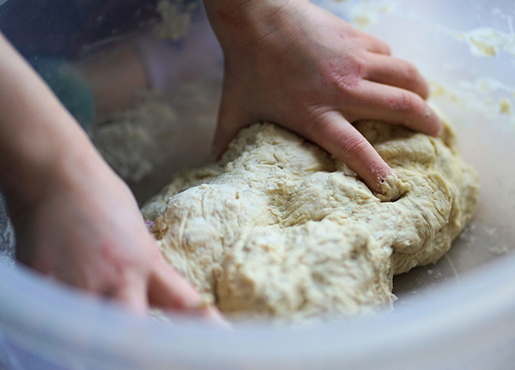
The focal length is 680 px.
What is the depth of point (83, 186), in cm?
38.9
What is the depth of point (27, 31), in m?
0.534
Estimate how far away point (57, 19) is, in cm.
56.1
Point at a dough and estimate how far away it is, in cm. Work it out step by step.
Pixel: (311, 221)
Endpoints: (159, 242), (475, 198)
Size in pixels = sqrt((475 - 159)^2 + (242 - 198)^2) = 319 px
Physical size ≈ 21.0 cm
Distance from the camera = focal length * physical size / size in pixels = 680 * 21.0 / 319 = 44.8 cm
